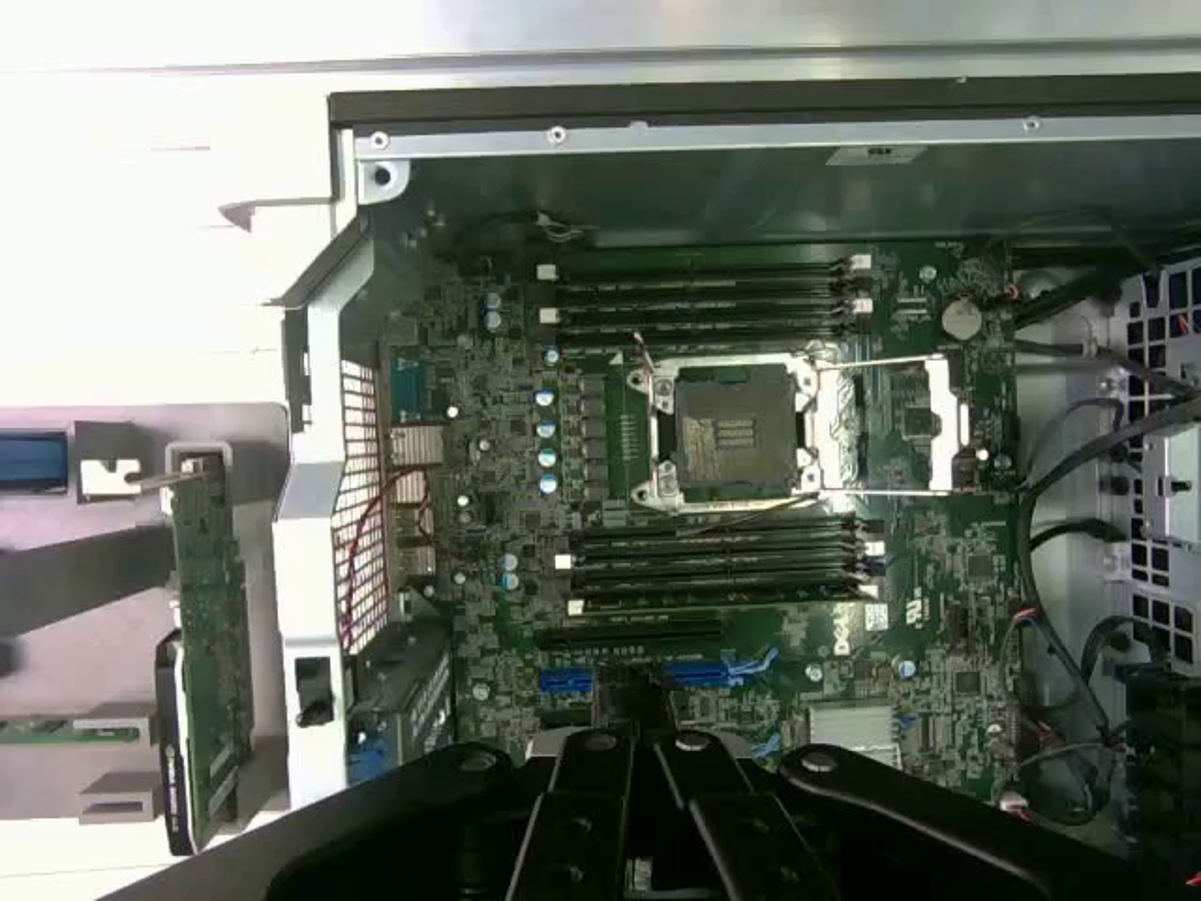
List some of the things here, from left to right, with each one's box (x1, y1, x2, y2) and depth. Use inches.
- blue plastic part: [347, 736, 396, 785], 9.5 in
- green computer motherboard: [383, 242, 1017, 800], 14.0 in
- blue plastic part: [390, 355, 424, 422], 13.8 in
- blue plastic part: [539, 666, 593, 695], 14.2 in
- computer processor: [627, 353, 816, 512], 14.1 in
- blue plastic part: [664, 661, 741, 687], 14.2 in
- black cable: [1015, 340, 1197, 398], 13.9 in
- black cable: [1015, 741, 1111, 826], 14.3 in
- black cable: [1030, 518, 1128, 552], 15.0 in
- black cable: [1081, 616, 1165, 680], 14.1 in

